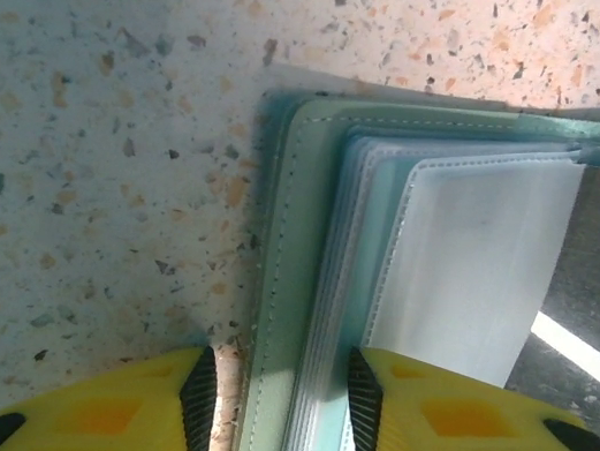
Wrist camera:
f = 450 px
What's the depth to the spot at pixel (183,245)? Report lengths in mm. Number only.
80

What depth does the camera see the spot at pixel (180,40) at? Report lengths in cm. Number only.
6.6

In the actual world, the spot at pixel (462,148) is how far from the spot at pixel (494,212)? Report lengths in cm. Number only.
2.8

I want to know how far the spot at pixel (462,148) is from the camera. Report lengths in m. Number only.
0.095

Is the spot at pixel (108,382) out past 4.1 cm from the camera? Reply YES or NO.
YES

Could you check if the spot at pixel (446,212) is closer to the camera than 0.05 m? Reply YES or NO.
NO

